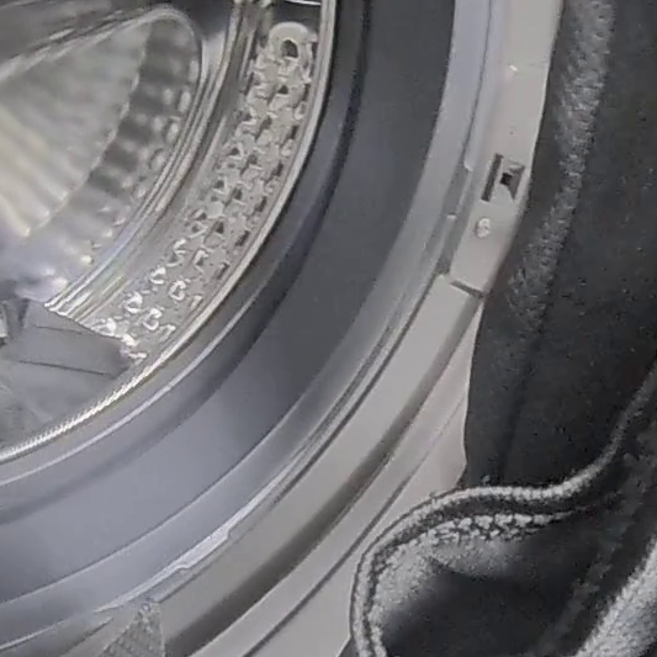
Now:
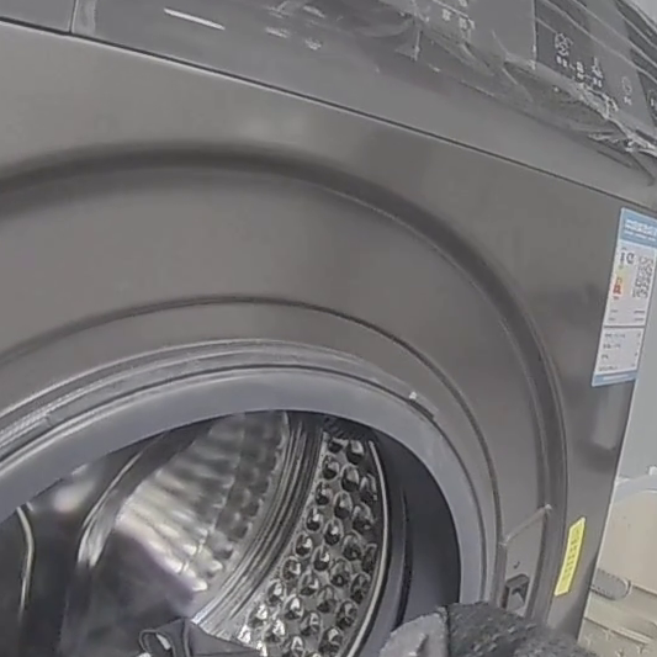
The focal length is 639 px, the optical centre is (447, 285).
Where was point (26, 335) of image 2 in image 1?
out of view
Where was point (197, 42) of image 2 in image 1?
out of view
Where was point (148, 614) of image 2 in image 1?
out of view
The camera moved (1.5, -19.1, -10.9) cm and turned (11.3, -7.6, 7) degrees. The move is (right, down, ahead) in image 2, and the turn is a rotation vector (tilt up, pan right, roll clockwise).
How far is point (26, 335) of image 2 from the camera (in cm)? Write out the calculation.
Match in image 1: out of view, so can't triangulate
Depth by eye ≈ 16.6 cm
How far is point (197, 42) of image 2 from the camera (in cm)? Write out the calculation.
Match in image 1: out of view, so can't triangulate
Depth by eye ≈ 17.5 cm
